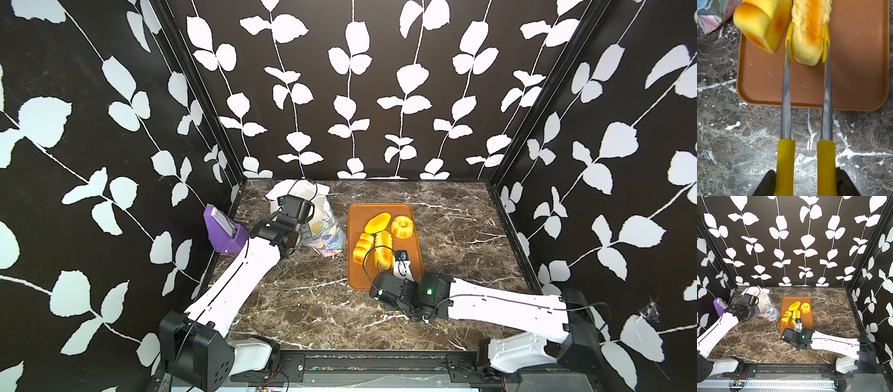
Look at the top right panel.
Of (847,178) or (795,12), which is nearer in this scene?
(847,178)

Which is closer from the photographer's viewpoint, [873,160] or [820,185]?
[820,185]

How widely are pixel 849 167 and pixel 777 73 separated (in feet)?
0.667

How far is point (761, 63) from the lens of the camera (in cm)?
25.2

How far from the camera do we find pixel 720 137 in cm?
25.2

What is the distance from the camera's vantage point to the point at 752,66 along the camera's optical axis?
25.4 cm

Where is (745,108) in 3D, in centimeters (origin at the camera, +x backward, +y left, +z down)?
(-25.1, 9.3, 1.9)

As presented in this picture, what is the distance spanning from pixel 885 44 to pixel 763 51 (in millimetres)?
226

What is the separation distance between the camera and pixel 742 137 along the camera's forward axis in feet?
0.806

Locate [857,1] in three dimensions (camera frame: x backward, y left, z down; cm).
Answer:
(-23.8, -12.0, -17.0)

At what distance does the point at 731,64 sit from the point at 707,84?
59 mm

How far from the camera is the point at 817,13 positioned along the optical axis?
19.4cm

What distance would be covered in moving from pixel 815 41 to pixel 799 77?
0.069 metres

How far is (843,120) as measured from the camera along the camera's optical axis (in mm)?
223

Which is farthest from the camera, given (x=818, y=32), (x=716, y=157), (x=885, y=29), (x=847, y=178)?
(x=716, y=157)

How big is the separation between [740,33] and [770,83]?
10.9 cm

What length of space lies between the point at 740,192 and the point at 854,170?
0.208 m

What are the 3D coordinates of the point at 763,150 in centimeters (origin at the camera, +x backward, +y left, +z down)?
(-23.7, 5.7, 9.1)

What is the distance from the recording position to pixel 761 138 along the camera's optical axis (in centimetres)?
24.0

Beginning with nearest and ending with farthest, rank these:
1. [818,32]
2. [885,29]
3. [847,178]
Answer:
1. [847,178]
2. [818,32]
3. [885,29]

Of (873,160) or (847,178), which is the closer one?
(847,178)

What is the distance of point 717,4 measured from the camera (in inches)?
8.71

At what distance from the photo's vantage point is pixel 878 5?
233mm
